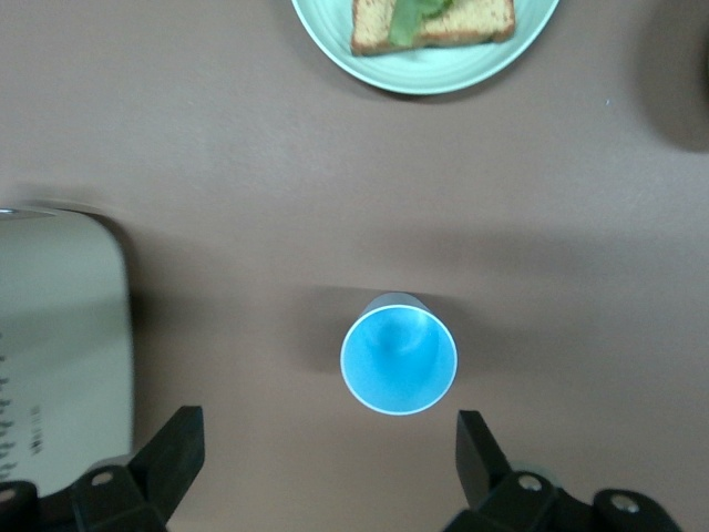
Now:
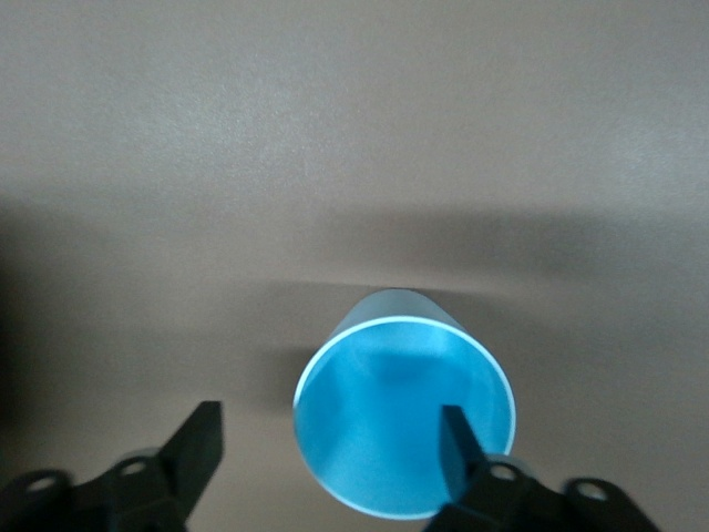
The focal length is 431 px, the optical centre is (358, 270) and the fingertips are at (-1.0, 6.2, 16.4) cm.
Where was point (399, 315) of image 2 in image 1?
[397, 304]
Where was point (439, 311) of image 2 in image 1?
[423, 306]
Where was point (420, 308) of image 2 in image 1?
[411, 303]
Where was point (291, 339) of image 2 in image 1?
[329, 326]
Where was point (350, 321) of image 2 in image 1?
[366, 311]
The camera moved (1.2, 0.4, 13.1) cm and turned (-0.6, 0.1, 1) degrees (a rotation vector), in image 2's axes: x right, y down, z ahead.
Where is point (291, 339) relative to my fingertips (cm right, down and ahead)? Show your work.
In image 1: (329, 326)
Lens distortion: small
Without the rotation = (329, 326) rotated by (0.6, -0.1, -1) degrees = (329, 322)
Disparity in x = 329 − 291 = 38 px
Pixels from centre = 329 − 358 = -29 px
Depth = (focal length × move right − pixels from centre × move ahead) ÷ disparity = (431 × 1.2 − (-29) × 13.1) ÷ 38 = (517.2 − (-379.9)) ÷ 38 = 897.1 ÷ 38 = 23.6 cm
Right of the camera = (x − centre x) × depth ÷ focal length = (291 − 358) × 23.6 ÷ 431 = -3.7 cm
Down from the camera = (y − centre y) × depth ÷ focal length = (339 − 270) × 23.6 ÷ 431 = 3.8 cm
From the fingertips = (right, down, depth) − fingertips = (-3.7, 3.8, 23.6) − (-1.0, 6.2, 16.4) = (-2.7, -2.4, 7.2) cm
Would the fingertips close on that exact spot? no
